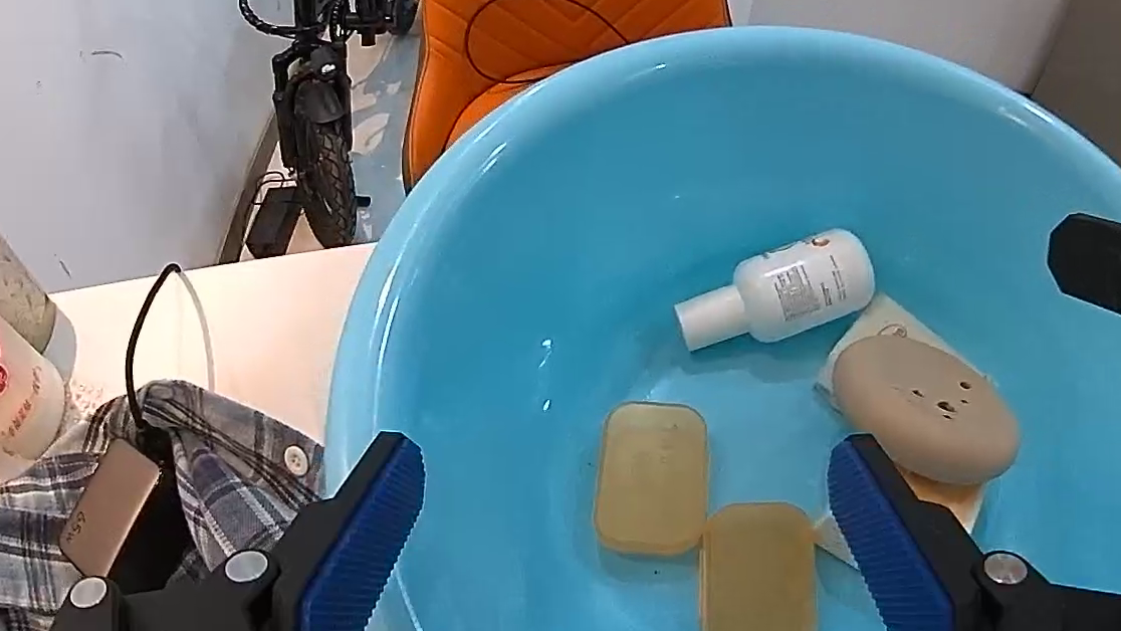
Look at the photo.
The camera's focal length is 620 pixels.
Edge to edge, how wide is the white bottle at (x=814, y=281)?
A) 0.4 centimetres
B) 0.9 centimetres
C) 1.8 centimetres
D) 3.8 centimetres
D
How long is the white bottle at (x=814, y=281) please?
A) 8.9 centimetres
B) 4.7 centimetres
A
